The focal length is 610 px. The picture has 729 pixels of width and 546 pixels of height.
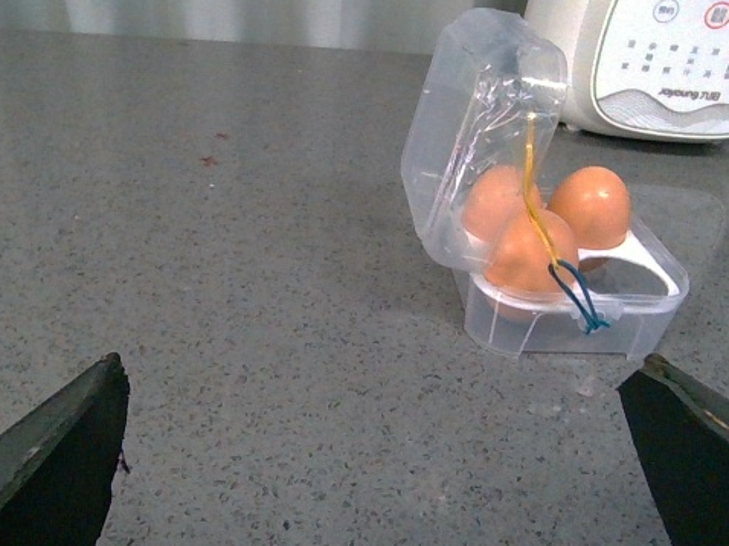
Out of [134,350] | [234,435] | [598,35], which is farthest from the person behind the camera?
[598,35]

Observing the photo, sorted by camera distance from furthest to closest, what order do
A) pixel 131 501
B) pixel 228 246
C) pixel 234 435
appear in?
pixel 228 246
pixel 234 435
pixel 131 501

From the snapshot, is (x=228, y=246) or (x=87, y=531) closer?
(x=87, y=531)

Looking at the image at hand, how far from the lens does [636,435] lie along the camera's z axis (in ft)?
0.34

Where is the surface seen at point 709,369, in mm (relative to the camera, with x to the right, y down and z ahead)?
(159, 44, 294)

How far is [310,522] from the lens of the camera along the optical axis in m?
0.21

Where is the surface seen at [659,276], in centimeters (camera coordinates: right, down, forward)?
(13.6, 0.1, 29.1)

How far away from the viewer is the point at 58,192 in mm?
376

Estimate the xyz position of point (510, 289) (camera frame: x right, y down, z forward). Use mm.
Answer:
(63, 7, 272)

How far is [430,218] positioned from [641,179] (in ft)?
0.93

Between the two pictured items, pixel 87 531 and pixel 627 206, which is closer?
pixel 87 531

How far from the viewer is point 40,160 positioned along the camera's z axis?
1.352 ft

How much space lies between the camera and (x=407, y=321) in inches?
11.86

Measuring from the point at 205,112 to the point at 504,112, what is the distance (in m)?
0.36

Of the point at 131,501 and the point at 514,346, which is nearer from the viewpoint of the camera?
the point at 131,501

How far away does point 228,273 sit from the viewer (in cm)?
32.0

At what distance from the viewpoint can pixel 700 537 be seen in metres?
0.09

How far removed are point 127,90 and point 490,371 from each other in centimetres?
44.2

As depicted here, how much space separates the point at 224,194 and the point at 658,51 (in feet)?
1.09

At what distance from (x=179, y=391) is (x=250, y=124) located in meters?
0.30

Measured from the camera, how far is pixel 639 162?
498mm

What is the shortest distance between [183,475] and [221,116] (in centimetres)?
36.2

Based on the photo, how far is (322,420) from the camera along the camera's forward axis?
24.4cm
